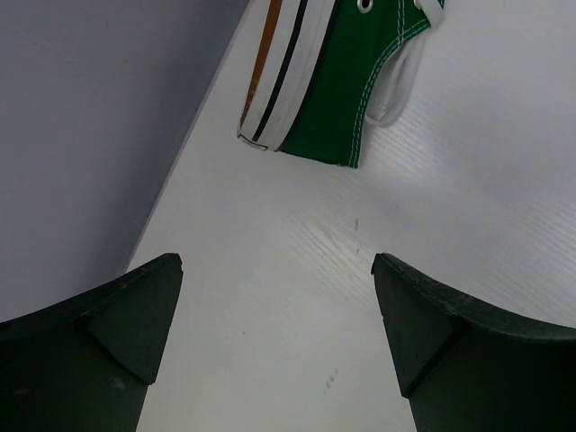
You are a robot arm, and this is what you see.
[request] In this image, is the green sneaker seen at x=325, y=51 less than 18 centimetres from the tips of the fingers? Reply YES or NO.
[reply] YES.
